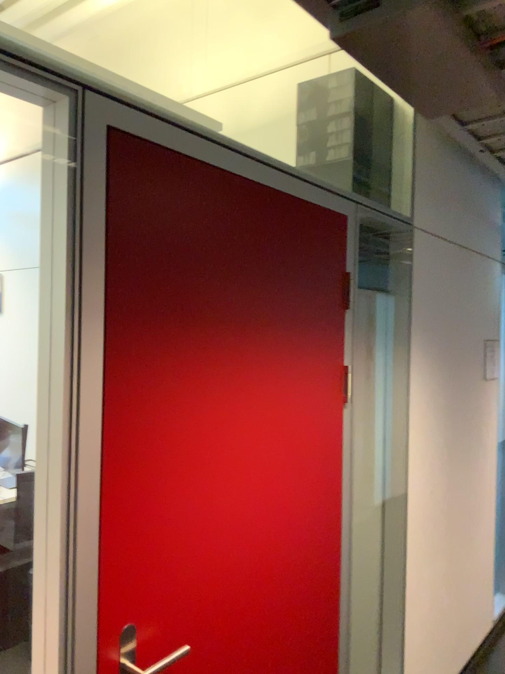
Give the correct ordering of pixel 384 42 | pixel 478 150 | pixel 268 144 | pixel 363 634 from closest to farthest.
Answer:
pixel 384 42 → pixel 478 150 → pixel 363 634 → pixel 268 144

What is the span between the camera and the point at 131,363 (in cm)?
111

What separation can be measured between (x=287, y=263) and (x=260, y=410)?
0.41 metres

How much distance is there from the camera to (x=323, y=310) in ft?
5.59

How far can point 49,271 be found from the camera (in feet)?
3.46

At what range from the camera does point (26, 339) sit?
4199 mm

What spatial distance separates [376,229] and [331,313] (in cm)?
62

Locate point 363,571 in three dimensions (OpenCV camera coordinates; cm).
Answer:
(43, 94, 217)

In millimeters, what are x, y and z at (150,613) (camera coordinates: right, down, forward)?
(-213, 594, 1169)

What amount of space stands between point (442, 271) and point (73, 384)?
6.58ft

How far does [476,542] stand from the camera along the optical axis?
302cm

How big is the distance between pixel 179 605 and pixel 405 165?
5.99 feet

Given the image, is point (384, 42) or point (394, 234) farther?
point (394, 234)

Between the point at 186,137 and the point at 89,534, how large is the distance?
0.84m

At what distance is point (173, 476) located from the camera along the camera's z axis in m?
1.21

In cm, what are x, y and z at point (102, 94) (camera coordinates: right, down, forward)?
(-28, -44, 105)

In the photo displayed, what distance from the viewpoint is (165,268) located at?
1.18m

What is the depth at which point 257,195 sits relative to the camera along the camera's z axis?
1.44 meters

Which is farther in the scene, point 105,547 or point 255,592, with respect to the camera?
point 255,592

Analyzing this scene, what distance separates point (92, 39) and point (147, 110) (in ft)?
8.68

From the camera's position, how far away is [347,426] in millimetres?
1900

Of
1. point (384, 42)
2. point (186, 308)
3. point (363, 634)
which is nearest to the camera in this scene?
point (384, 42)

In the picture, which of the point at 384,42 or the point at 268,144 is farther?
the point at 268,144
